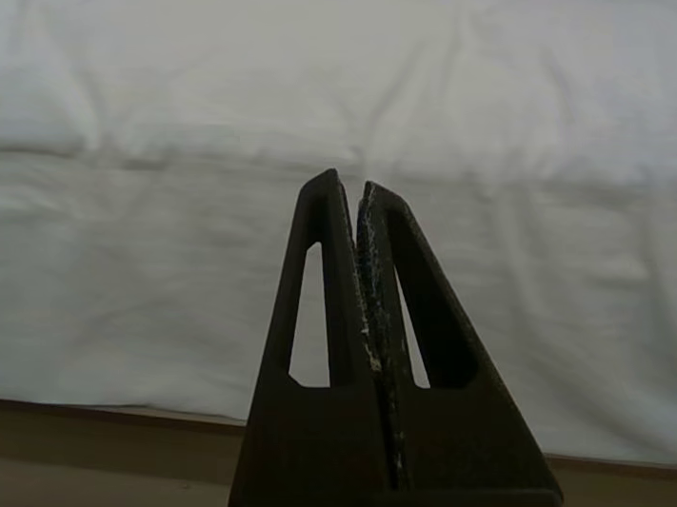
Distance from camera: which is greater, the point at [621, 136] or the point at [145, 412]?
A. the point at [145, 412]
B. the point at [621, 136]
A
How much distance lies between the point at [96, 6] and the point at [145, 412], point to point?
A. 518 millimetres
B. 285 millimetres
B
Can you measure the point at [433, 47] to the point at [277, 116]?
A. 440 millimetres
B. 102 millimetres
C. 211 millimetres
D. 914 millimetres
B
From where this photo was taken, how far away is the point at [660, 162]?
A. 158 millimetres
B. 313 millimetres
B
